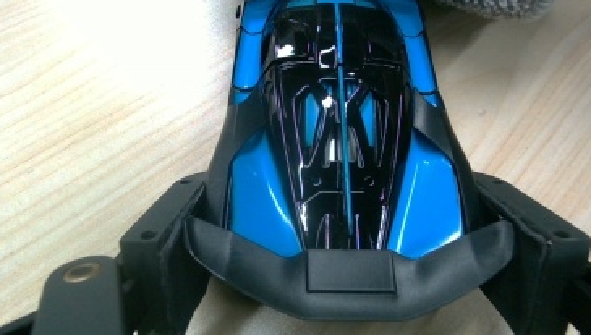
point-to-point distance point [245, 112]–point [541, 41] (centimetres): 14
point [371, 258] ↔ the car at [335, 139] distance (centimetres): 3
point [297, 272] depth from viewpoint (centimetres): 6
